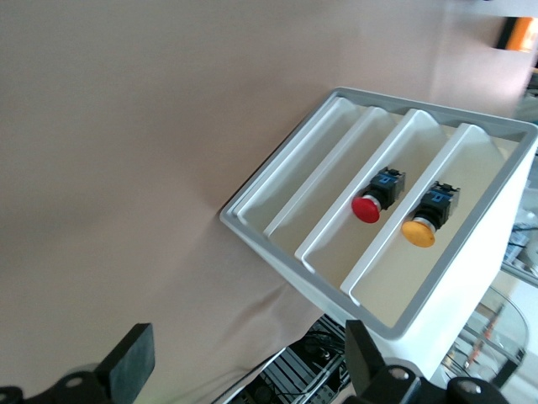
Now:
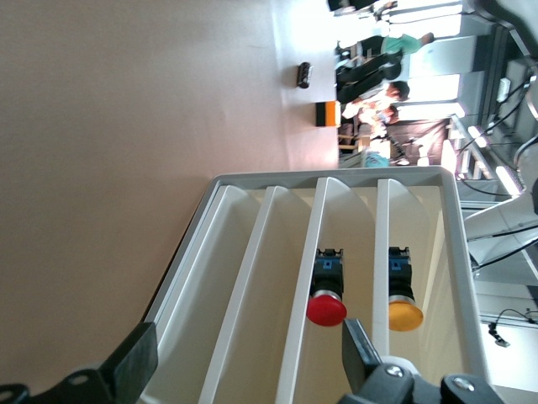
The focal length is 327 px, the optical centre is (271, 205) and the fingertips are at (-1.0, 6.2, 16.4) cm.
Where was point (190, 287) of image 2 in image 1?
[289, 164]
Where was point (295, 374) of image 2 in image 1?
[320, 235]
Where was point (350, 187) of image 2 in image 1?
[439, 123]
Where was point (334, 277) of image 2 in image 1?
[383, 190]
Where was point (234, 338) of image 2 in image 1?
[300, 205]
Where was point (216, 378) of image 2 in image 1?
[278, 222]
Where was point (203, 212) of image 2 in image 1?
[314, 114]
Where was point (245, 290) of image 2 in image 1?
[318, 179]
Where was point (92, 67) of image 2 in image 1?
out of view
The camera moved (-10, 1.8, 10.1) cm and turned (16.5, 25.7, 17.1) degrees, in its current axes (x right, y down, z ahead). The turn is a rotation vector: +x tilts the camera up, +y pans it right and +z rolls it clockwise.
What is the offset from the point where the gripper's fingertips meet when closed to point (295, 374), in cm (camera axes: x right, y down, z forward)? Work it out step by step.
Match in image 1: (320, 235)
Lens distortion: small
With the camera's turn undone = (320, 235) rotated by (-16.5, -25.7, -17.1) degrees = (192, 344)
Shift in x = 192 - 295 = -103 px
Pixels from centre = 192 - 271 = -79 px
Depth = (focal length * move right - pixels from centre * move ahead) / shift = (327 * (-10) - (-79) * 10.1) / (-103) = (-3270 - (-797.9)) / (-103) = -2472.1 / (-103) = 24.0 cm
Right of the camera = (x - centre x) * depth / focal length = (295 - 271) * 24.0 / 327 = 1.8 cm
Down from the camera = (y - centre y) * depth / focal length = (374 - 205) * 24.0 / 327 = 12.4 cm
Offset = (right, down, depth) - fingertips = (1.8, 12.4, 24.0) - (-1.0, 6.2, 16.4) = (2.8, 6.2, 7.6) cm
If I closed now, would that point be between the fingertips? no
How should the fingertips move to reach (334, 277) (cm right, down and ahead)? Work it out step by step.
Match in image 1: (383, 190)
Lens distortion: small
With the camera's turn undone = (383, 190) rotated by (-16.5, -25.7, -17.1) degrees = (239, 274)
Shift in x = 239 - 334 = -95 px
Pixels from centre = 239 - 271 = -32 px
Depth = (focal length * move right - pixels from centre * move ahead) / shift = (327 * (-10) - (-32) * 10.1) / (-95) = (-3270 - (-323.2)) / (-95) = -2946.8 / (-95) = 31.0 cm
Right of the camera = (x - centre x) * depth / focal length = (334 - 271) * 31.0 / 327 = 6.0 cm
Down from the camera = (y - centre y) * depth / focal length = (277 - 205) * 31.0 / 327 = 6.8 cm
Offset = (right, down, depth) - fingertips = (6.0, 6.8, 31.0) - (-1.0, 6.2, 16.4) = (7.0, 0.6, 14.6) cm
If I closed now, would that point be between the fingertips? no
